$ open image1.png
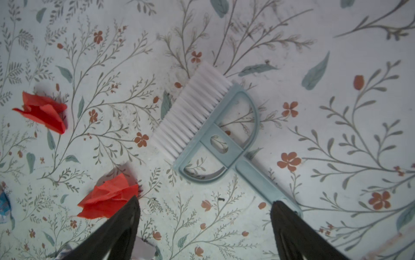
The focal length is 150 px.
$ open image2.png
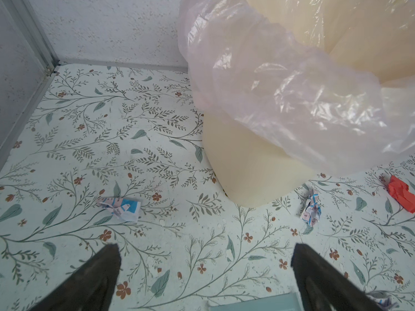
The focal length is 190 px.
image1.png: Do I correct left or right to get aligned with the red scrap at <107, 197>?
Left, judging by the image.
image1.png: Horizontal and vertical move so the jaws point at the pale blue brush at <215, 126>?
Go 12 mm to the right and 21 mm up.
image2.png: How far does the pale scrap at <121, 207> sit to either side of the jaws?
129 mm to the left.
